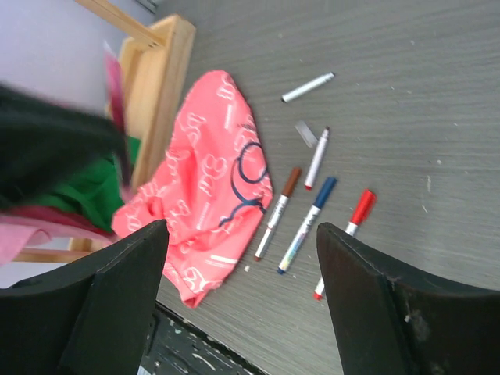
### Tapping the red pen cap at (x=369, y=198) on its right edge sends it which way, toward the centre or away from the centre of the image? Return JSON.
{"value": "toward the centre"}

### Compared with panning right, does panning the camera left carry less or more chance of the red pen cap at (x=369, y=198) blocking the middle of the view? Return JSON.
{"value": "less"}

